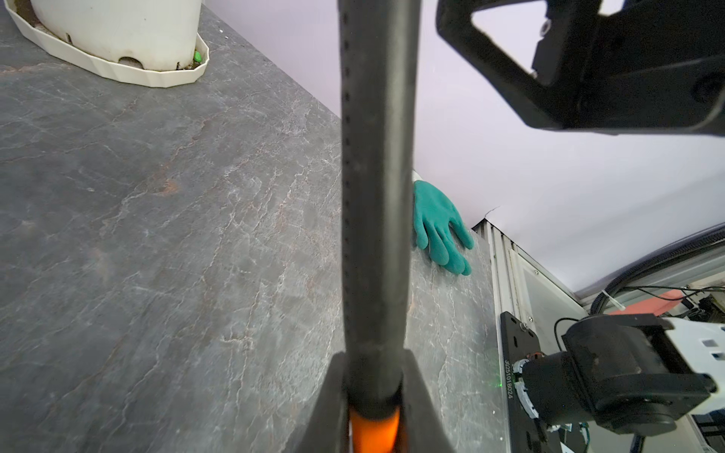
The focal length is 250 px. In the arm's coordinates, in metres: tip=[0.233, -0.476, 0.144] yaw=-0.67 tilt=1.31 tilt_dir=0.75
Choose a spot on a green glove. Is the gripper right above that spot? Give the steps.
Green glove: at (436, 216)
Going straight down, the gripper lands at: (274, 427)
Offset right in the picture: about 0.182 m
Offset up in the picture: about 0.264 m
Picture right, in the arm's axes = (cos(yaw), sin(yaw)) = (cos(-0.67), sin(-0.67)) = (0.784, -0.621)
Picture up, in the arm's axes = (-sin(yaw), cos(yaw)) = (0.621, 0.784)
Move = offset right * picture right + offset up * picture up = 0.182 * (0.784, -0.621) + 0.264 * (0.621, 0.784) = (0.307, 0.094) m
Target = tip + move = (0.233, -0.476) + (0.307, 0.094) = (0.540, -0.382) m
Length of the move = sqrt(0.307^2 + 0.094^2) = 0.321 m
Lined up (within 0.02 m)? 0.321 >= 0.02, so no
